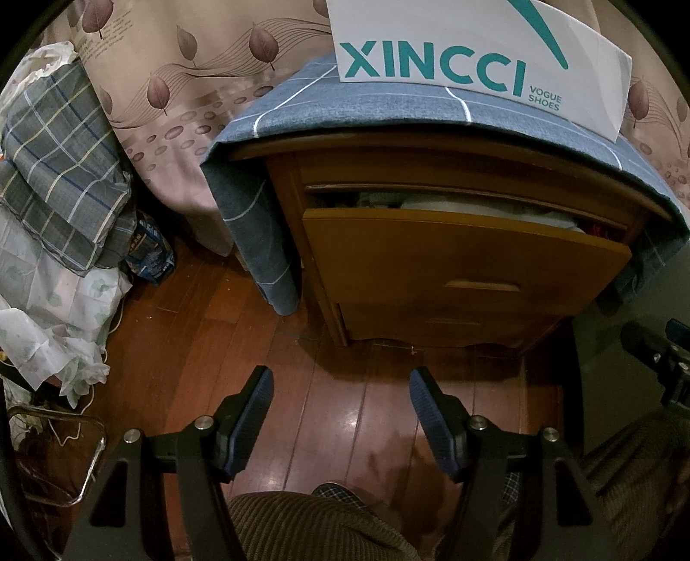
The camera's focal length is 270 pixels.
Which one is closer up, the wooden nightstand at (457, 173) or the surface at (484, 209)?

The wooden nightstand at (457, 173)

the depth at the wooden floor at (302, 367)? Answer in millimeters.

~541 millimetres

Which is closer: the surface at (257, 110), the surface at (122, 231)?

The surface at (257, 110)

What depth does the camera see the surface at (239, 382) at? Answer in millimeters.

~547 millimetres

